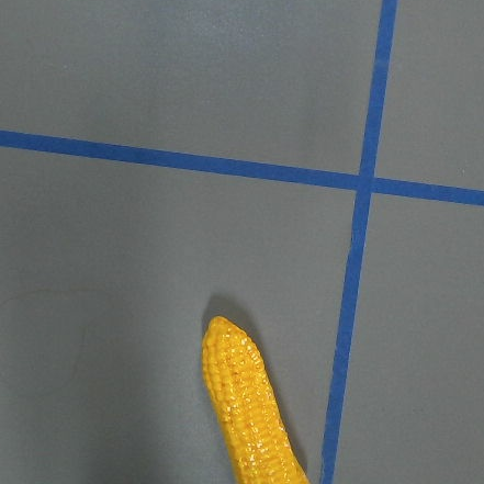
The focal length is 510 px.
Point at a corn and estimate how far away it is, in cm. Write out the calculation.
Pixel: (236, 379)
Endpoints: (217, 416), (274, 395)
Size in pixels = √((274 - 217)² + (416 - 395)²) = 61 px
Physical size ≈ 3.6 cm
Depth = focal length · physical size / size in pixels = 510 · 3.6 / 61 = 30.1 cm
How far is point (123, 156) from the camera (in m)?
0.318
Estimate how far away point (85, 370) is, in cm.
32.3
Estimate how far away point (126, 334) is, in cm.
32.4
